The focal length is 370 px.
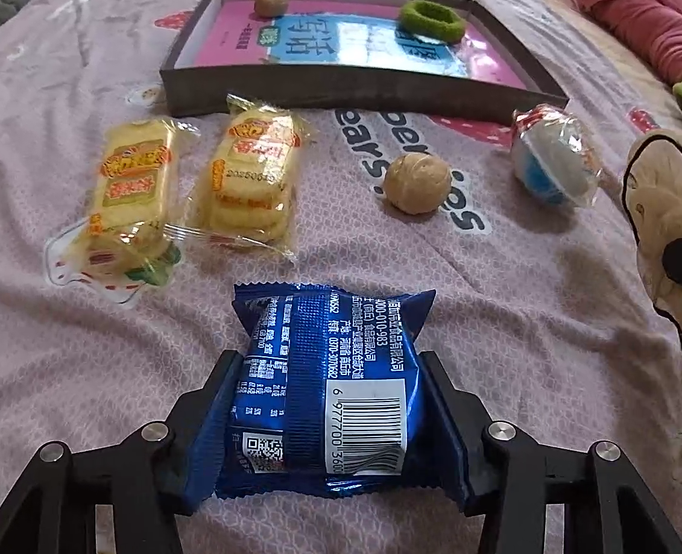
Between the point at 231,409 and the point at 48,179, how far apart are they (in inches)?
7.08

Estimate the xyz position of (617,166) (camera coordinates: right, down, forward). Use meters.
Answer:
(0.230, -0.089, 0.235)

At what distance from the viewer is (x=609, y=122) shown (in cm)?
27.6

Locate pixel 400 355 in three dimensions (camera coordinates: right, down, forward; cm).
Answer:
(1.7, 2.3, 10.4)

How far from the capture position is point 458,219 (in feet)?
0.595

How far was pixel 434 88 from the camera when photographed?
22.3 cm

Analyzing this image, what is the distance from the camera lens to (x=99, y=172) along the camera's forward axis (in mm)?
146

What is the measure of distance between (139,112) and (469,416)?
256 millimetres

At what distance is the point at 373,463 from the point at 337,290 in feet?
0.179

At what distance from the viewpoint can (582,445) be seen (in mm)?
116

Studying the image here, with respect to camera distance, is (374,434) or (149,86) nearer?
(374,434)

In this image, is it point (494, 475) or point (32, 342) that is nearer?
point (494, 475)

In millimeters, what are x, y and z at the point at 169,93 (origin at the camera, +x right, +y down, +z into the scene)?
(-112, -120, 204)

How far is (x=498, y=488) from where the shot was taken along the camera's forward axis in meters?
0.064

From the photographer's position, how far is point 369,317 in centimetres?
11.1

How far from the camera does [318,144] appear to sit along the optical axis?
0.211m

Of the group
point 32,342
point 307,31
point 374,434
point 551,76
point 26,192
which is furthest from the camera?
point 307,31

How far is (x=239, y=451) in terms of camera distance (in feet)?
0.303

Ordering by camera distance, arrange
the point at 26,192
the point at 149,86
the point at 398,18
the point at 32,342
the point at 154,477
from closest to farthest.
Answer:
the point at 154,477, the point at 32,342, the point at 26,192, the point at 149,86, the point at 398,18

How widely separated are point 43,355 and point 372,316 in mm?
134

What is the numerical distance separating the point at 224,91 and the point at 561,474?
25.2 centimetres

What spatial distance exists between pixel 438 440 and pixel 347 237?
101mm

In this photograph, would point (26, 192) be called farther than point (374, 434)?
Yes
